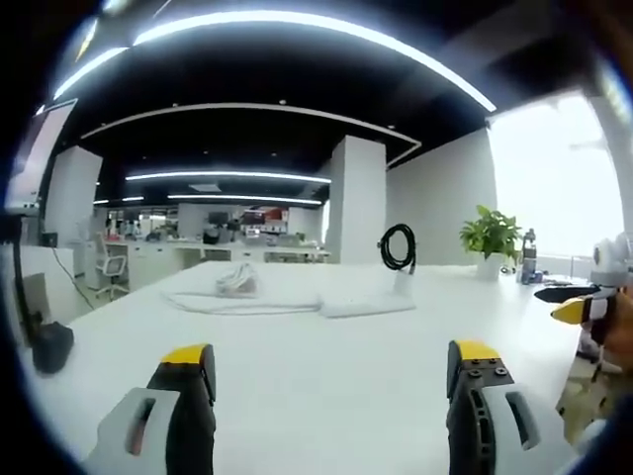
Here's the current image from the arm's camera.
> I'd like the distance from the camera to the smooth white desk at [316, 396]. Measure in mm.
I'd say 146 mm.
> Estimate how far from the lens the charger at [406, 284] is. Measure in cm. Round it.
Somewhere near 40 cm.
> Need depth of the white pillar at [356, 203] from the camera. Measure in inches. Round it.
The depth is 122 in.
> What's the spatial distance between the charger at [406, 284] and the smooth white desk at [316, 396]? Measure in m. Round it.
0.31 m
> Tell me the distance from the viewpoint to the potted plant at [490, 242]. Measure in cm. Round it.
It's 76 cm away.
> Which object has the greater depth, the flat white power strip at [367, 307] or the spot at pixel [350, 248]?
The spot at pixel [350, 248] is farther.
